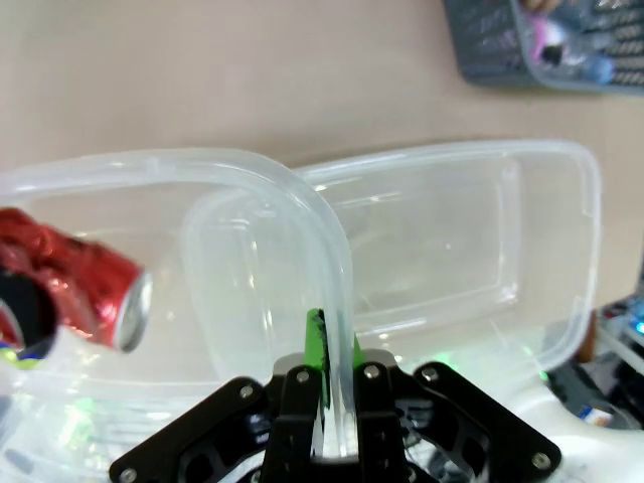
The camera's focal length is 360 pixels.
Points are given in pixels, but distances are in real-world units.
The segment joining the point at (282, 342) and the point at (557, 108) has a length of 0.370 meters.
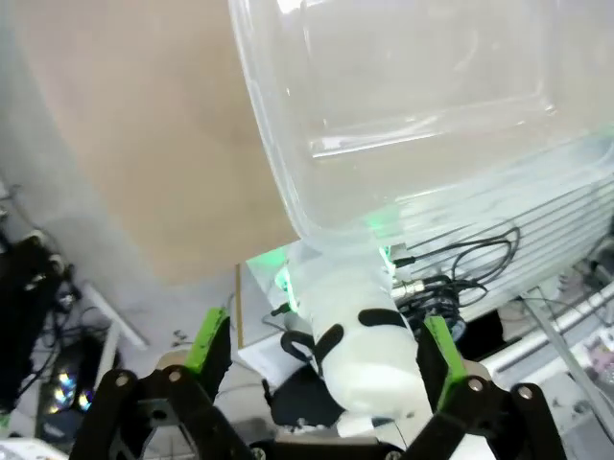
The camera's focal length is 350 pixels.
The segment joining the point at (84, 38) and the point at (335, 110) has a length of 0.215 meters.
